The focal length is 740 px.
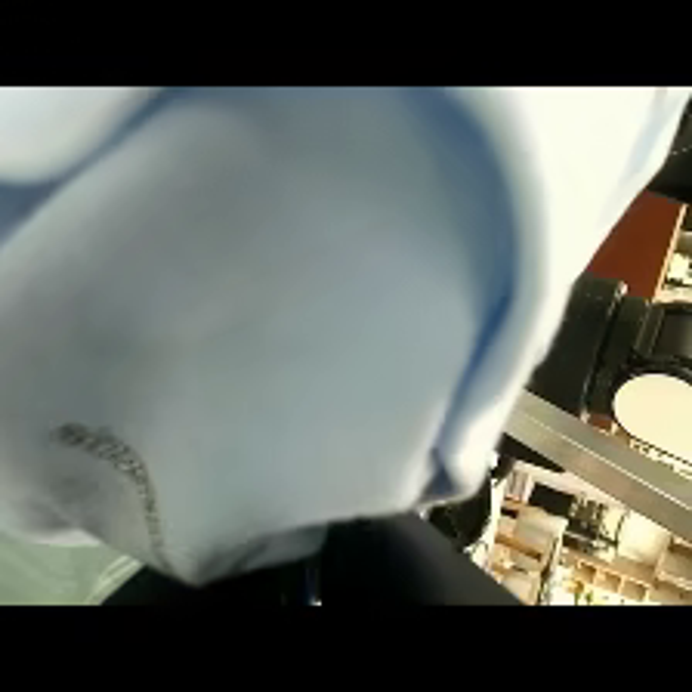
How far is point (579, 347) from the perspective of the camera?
18.55 inches

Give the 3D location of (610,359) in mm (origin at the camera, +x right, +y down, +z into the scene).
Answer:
(180, 1, 464)

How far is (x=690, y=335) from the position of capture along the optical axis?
43.7cm

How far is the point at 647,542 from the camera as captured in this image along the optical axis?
9.966ft

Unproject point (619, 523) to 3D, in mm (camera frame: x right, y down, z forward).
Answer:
(1232, 688, 3080)

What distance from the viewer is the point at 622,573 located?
120.29 inches

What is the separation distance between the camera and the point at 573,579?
121.90 inches

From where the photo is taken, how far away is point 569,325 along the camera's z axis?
0.474 metres

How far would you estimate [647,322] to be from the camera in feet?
1.485

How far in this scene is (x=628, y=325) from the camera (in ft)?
1.499

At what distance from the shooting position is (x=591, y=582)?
309.1 centimetres
